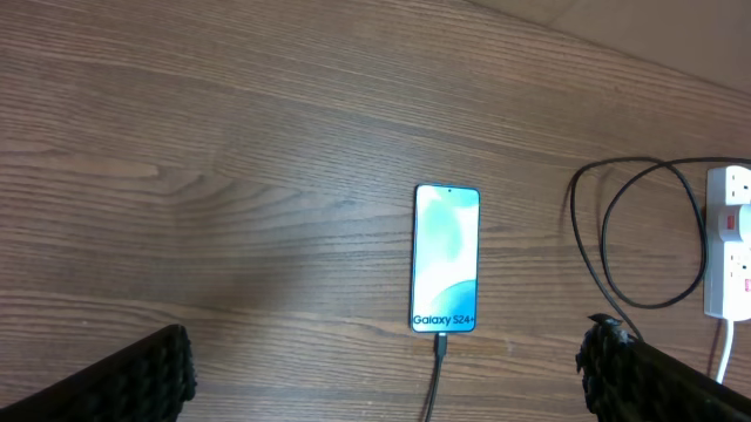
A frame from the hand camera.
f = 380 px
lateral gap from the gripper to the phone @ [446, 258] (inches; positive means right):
+3.0
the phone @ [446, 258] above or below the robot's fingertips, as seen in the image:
above
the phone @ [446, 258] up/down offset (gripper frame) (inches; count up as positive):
-6.1
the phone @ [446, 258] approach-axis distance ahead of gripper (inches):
10.9
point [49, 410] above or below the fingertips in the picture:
below
